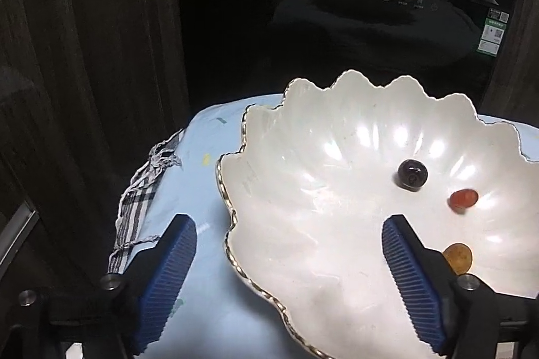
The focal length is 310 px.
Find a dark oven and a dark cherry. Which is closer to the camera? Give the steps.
Dark oven: at (339, 29), depth: about 50.0 cm
Dark cherry: at (411, 174), depth: about 26.3 cm
Comparison: 26.3 < 50.0
Closer: dark cherry
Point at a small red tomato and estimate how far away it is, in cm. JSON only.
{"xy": [463, 199], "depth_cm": 24.9}
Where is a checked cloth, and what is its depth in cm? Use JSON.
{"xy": [138, 198], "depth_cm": 25.5}
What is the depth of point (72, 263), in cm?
36.4
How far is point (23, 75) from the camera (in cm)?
25.3
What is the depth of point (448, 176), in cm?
28.5
